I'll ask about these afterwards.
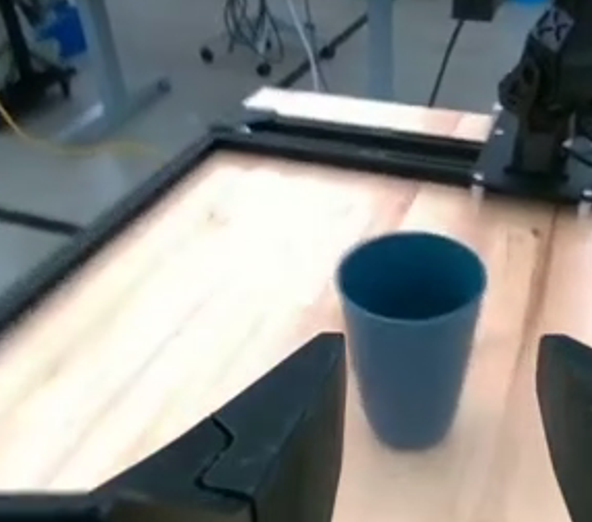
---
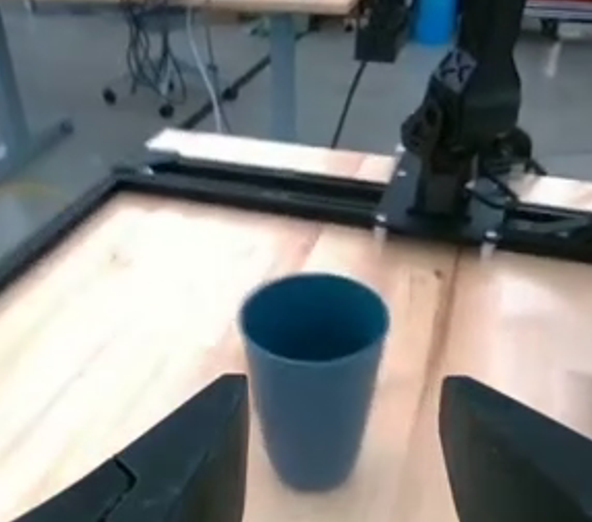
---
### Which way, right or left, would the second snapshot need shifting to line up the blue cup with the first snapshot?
Right

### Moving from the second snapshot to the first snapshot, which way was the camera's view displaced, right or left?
Left

